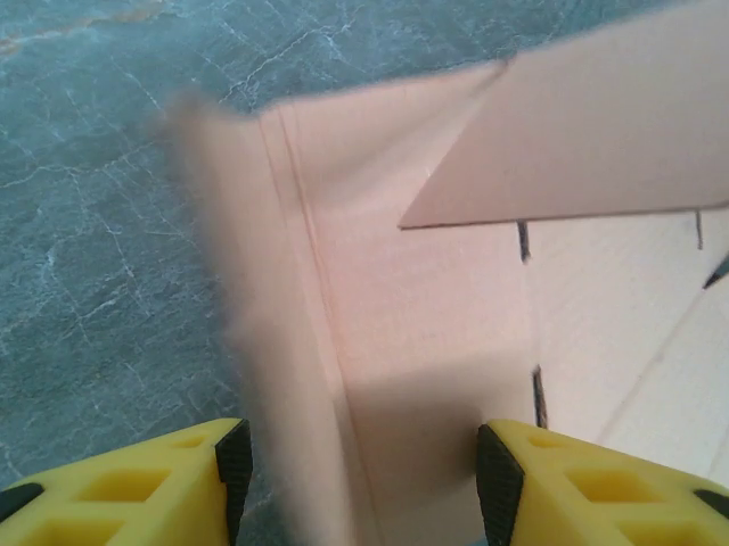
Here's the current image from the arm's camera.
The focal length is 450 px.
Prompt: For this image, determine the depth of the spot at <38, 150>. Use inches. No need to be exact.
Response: Around 5 in

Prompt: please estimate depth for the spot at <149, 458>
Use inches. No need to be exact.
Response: Around 3 in

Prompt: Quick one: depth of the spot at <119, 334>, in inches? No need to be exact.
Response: Around 5 in

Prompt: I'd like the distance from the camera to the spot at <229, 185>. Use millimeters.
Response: Around 146 mm

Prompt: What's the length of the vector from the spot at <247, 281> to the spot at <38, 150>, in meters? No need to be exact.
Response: Around 0.07 m

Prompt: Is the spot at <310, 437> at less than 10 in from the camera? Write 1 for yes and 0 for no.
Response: 1

